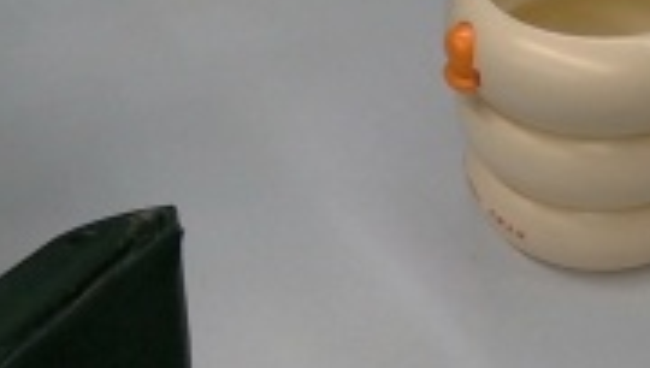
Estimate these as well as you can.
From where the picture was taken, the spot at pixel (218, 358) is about 29 centimeters away.
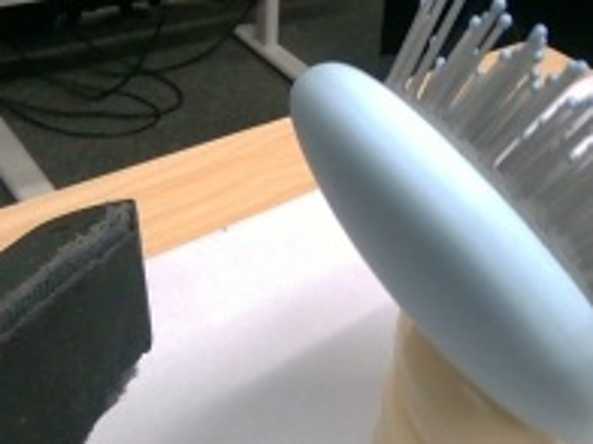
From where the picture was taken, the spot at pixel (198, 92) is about 173 centimeters away.
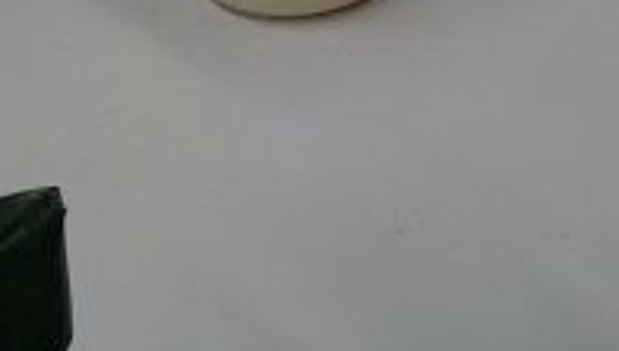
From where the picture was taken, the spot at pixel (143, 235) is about 23 centimeters away.
